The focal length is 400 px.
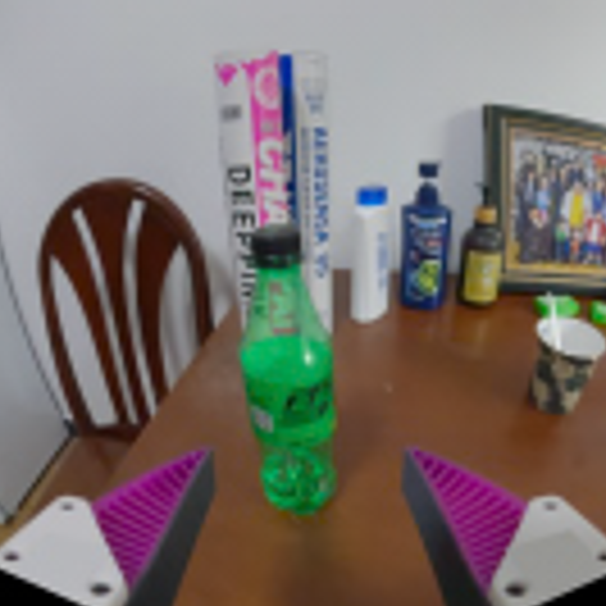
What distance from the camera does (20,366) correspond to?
3.550 ft

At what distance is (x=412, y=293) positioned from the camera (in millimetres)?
644

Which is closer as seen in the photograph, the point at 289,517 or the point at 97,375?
the point at 289,517

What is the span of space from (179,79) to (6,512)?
1454 mm

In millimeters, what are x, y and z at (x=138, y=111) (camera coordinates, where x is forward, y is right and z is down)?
(741, -357, -414)

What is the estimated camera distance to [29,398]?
1.120 meters

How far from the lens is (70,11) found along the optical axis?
628mm

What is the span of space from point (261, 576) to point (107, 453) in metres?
0.738

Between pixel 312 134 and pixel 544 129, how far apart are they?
1.564 feet

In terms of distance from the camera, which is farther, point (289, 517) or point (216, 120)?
point (216, 120)

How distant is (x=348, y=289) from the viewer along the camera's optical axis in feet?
2.444

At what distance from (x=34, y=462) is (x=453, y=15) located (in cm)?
177.7

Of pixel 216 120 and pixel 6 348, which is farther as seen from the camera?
pixel 6 348

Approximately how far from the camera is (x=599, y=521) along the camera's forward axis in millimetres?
252

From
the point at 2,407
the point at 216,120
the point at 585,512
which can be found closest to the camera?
the point at 585,512

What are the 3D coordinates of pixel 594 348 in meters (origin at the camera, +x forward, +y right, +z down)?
(0.379, 0.347, 0.054)

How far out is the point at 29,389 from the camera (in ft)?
3.678

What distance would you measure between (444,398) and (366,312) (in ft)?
0.692

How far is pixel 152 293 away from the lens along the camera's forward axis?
0.773 m

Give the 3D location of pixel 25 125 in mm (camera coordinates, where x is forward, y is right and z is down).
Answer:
(780, -742, -471)

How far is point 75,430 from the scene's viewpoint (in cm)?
130.4

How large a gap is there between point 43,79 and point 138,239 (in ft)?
1.809

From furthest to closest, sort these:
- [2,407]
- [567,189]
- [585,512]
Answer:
[2,407], [567,189], [585,512]
